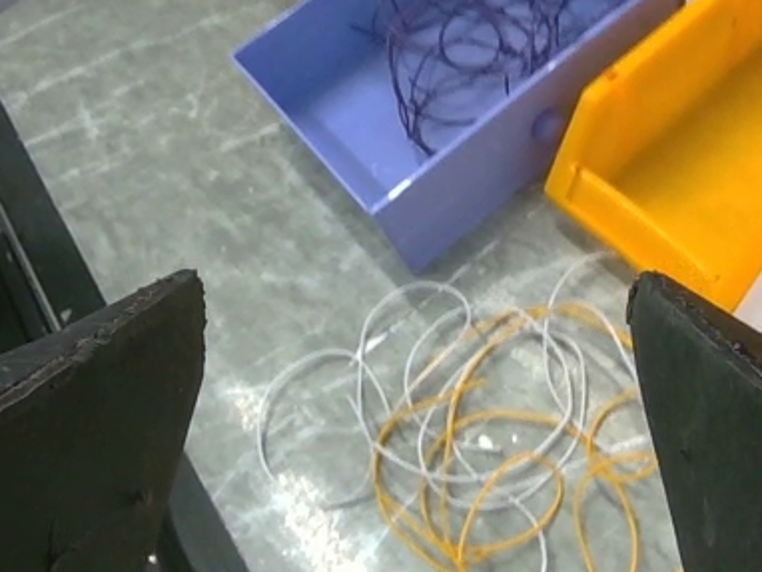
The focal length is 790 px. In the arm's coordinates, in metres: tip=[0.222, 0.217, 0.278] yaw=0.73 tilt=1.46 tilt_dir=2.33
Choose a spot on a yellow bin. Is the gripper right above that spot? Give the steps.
Yellow bin: pixel (705, 142)
Going straight down, the gripper lands at: (582, 538)
Gap right in the picture ≈ 0.091 m
Gap up in the picture ≈ 0.210 m
Picture right, in the arm's axes = (cos(yaw), sin(yaw)) = (cos(0.73), sin(0.73)) = (0.745, 0.667)
Picture up, in the arm's axes = (-sin(yaw), cos(yaw)) = (-0.667, 0.745)
Move = gap right · picture right + gap up · picture up = 0.091 · (0.745, 0.667) + 0.210 · (-0.667, 0.745) = (-0.072, 0.217) m
Target = tip + move = (0.222, 0.217) + (-0.072, 0.217) = (0.150, 0.434) m
Distance to move = √((-0.072)² + 0.217²) = 0.229 m
Lined up (within 0.02 m)? 0.229 ≥ 0.02, so no
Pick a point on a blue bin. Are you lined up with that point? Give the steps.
Blue bin: pixel (320, 66)
Going straight down, the gripper lands at: (582, 538)
Gap right in the picture ≈ -0.148 m
Gap up in the picture ≈ 0.301 m
Picture right, in the arm's axes = (cos(yaw), sin(yaw)) = (cos(0.73), sin(0.73)) = (0.745, 0.667)
Picture up, in the arm's axes = (-sin(yaw), cos(yaw)) = (-0.667, 0.745)
Move = gap right · picture right + gap up · picture up = -0.148 · (0.745, 0.667) + 0.301 · (-0.667, 0.745) = (-0.311, 0.126) m
Target = tip + move = (0.222, 0.217) + (-0.311, 0.126) = (-0.089, 0.343) m
Distance to move = √((-0.311)² + 0.126²) = 0.336 m
Lined up (within 0.02 m)? 0.336 ≥ 0.02, so no
